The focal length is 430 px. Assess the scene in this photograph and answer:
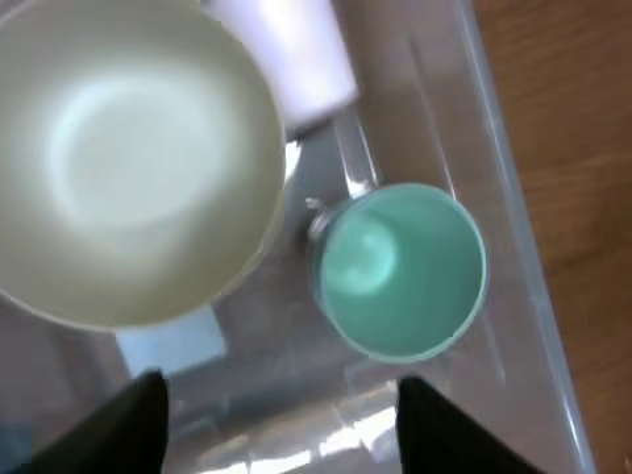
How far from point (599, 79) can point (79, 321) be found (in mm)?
386

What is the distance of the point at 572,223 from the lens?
34.0 cm

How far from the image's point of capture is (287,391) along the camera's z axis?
318 millimetres

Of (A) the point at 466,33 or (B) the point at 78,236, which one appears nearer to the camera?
(B) the point at 78,236

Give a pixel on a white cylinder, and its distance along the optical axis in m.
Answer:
(291, 53), 0.231 m

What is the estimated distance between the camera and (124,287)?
234 mm

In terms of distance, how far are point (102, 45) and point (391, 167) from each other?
0.20 meters

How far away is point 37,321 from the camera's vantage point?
0.949ft

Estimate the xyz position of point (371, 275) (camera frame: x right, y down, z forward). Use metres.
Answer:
(0.037, 0.026, 0.292)

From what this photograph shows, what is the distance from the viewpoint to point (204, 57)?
0.749 feet

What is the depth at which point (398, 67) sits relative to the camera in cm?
31.0

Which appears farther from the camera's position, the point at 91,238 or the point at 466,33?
the point at 466,33

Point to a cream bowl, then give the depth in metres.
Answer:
(107, 157), 0.258 metres

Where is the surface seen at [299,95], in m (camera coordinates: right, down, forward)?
(-0.009, -0.078, 0.235)

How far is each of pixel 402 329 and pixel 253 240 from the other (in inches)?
3.79

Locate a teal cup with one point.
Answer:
[403, 269]

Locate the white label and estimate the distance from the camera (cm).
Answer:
(169, 349), 30.1 cm

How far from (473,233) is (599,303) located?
220mm

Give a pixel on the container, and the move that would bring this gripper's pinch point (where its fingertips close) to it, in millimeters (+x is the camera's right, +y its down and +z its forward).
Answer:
(511, 184), offset (153, -73, 235)

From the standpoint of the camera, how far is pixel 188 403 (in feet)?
1.01

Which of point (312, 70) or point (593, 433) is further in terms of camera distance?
point (593, 433)

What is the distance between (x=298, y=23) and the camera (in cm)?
23.2
